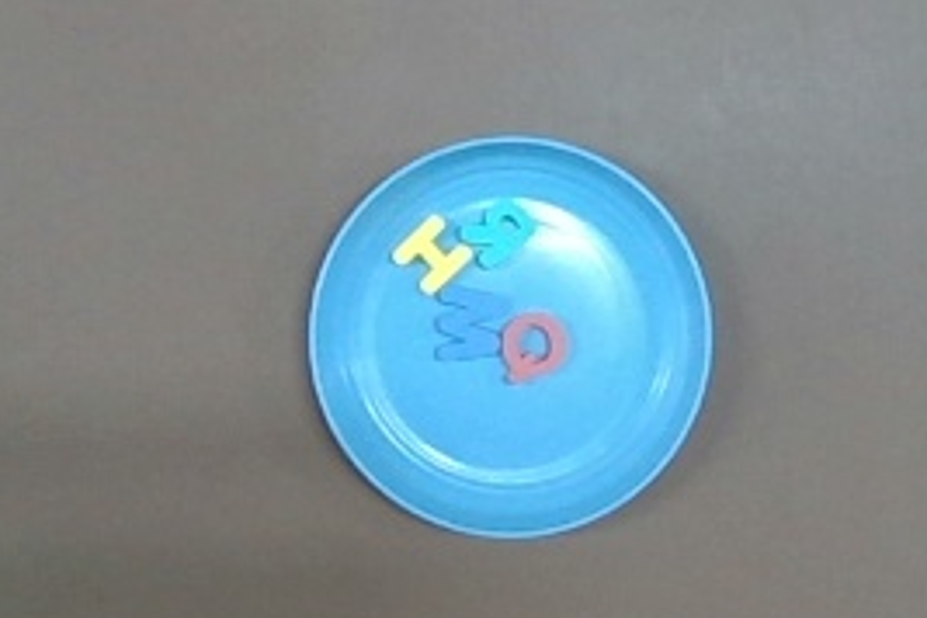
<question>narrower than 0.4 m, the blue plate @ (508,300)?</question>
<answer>Yes</answer>
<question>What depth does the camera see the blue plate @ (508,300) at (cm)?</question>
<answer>67.8</answer>
